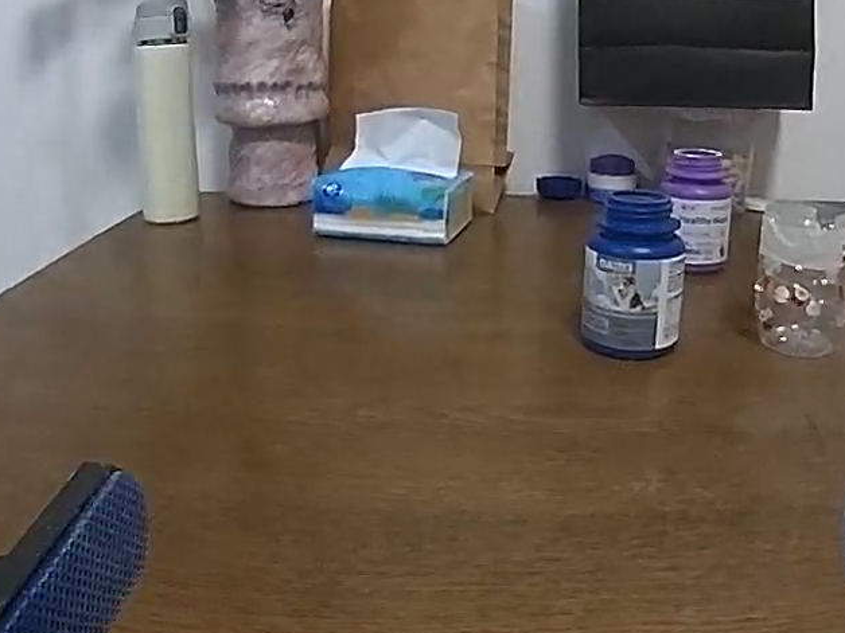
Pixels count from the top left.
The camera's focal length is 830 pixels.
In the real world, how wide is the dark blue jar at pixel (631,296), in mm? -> roughly 63 mm
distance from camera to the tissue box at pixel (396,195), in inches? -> roughly 29.4 in
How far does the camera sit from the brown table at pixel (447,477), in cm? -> roughly 37.3 cm
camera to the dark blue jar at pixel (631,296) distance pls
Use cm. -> roughly 49.4 cm
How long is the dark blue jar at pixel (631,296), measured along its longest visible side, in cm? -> roughly 10.3 cm
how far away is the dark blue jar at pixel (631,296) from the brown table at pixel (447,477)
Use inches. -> roughly 7.0 in
